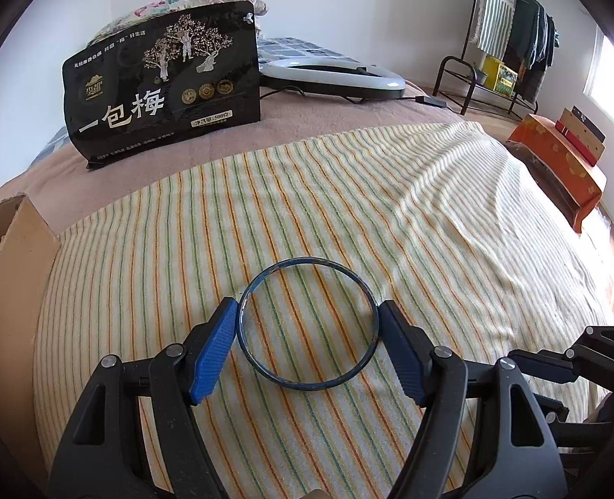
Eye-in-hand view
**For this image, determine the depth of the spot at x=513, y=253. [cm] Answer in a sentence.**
In this image, the depth of the spot at x=513, y=253 is roughly 14.8 centimeters.

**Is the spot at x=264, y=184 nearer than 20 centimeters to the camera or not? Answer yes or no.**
Yes

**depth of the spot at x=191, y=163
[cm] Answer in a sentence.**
The spot at x=191, y=163 has a depth from the camera of 19.5 centimeters.

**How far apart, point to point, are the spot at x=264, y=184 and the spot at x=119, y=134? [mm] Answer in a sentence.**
In the real scene, the spot at x=264, y=184 and the spot at x=119, y=134 are separated by 188 millimeters, point to point.

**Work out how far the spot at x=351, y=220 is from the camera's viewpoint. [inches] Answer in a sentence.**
Along the camera's viewing axis, the spot at x=351, y=220 is 6.2 inches out.

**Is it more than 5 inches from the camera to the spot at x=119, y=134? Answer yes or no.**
Yes

